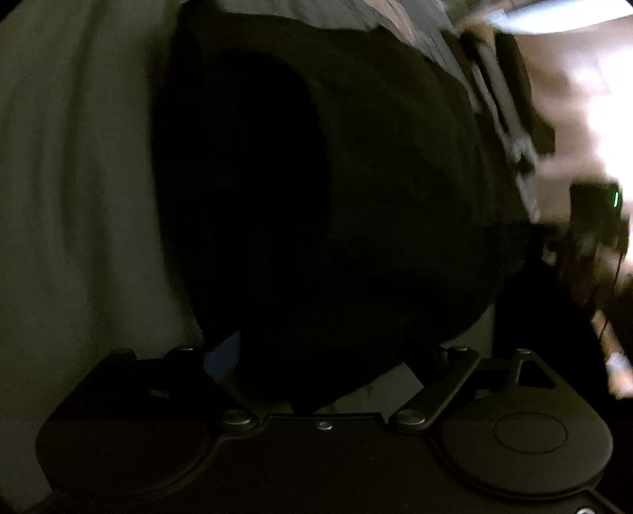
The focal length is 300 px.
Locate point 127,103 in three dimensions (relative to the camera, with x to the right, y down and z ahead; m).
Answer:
(-0.122, -0.097, 0.134)

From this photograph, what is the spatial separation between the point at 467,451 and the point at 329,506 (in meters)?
0.030

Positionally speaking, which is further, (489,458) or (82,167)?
(82,167)

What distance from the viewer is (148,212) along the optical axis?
0.137m

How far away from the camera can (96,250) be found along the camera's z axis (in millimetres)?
115

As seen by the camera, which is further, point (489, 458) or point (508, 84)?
point (508, 84)

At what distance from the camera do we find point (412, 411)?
0.064m

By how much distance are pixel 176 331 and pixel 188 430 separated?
0.093 metres

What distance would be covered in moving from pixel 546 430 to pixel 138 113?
9.05 inches

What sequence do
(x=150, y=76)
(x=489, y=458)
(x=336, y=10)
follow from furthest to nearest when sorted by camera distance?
(x=336, y=10)
(x=150, y=76)
(x=489, y=458)

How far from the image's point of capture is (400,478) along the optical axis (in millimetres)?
43

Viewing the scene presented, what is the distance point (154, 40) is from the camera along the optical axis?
147mm

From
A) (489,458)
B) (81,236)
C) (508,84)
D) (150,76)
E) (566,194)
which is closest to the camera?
(489,458)

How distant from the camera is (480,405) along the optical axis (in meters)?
0.062

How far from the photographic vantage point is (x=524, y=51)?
3.325 ft

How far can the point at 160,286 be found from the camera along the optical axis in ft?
0.443

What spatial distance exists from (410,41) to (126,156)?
1.967 ft

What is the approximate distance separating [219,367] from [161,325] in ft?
0.175

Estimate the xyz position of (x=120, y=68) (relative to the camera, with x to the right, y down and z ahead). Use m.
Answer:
(-0.135, -0.127, 0.130)

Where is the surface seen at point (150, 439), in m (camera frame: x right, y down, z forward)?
(-0.039, 0.040, 0.048)

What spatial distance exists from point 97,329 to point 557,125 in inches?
70.81

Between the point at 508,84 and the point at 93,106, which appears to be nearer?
the point at 93,106

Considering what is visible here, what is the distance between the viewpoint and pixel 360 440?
2.18 inches
